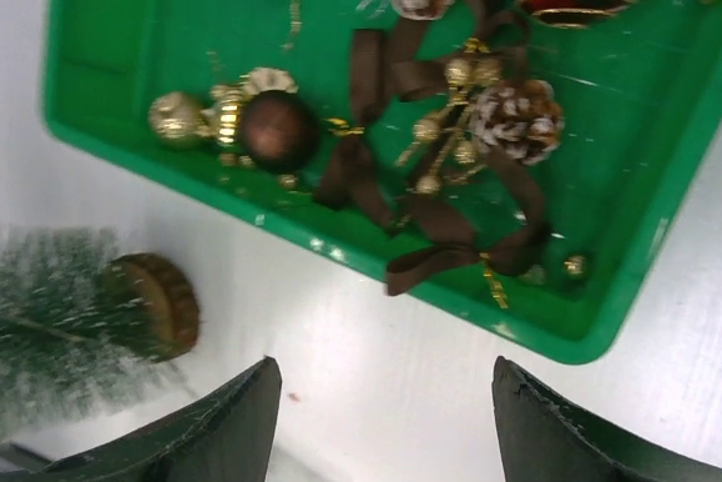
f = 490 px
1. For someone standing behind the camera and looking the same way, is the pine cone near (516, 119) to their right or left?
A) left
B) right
B
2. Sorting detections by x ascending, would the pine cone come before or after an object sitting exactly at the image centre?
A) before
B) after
B
